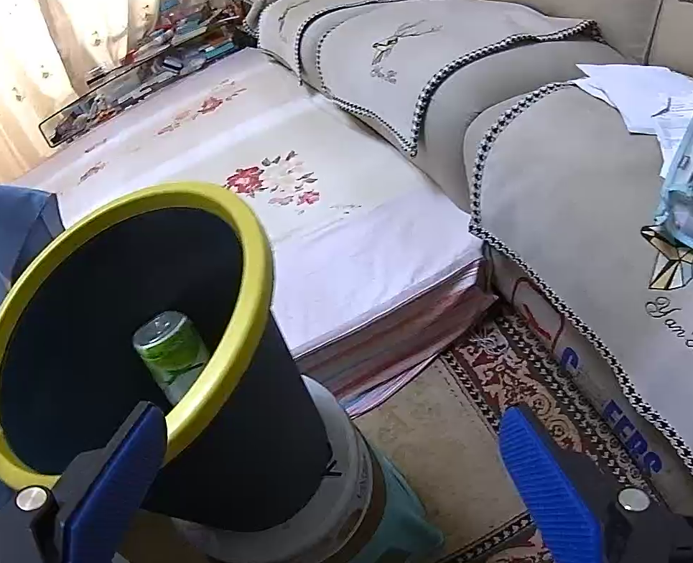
**Question:** Work out how far the surface at 3,350 is from the camera's viewpoint. Answer in inches. Round it.
**Answer:** Roughly 10 inches.

**Question:** Where in the image do you see the beige sofa, and how far from the camera (in inches)?
**Answer:** 587,164, 20 inches

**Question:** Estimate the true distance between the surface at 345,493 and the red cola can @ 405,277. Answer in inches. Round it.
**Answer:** This photo doesn't show any red cola can.

**Question:** Give a pixel on the green can, and its distance along the optical axis in inches.
**Answer:** 174,351, 13 inches

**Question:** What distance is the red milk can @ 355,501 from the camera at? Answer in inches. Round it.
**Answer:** I don't see a red milk can.

**Question:** Is the bin @ 235,452 further away from the camera than the surface at 627,507? Yes or no?
**Answer:** Yes.

**Question:** which one is more distant the surface at 312,110 or the surface at 679,357
**Answer:** The surface at 312,110.

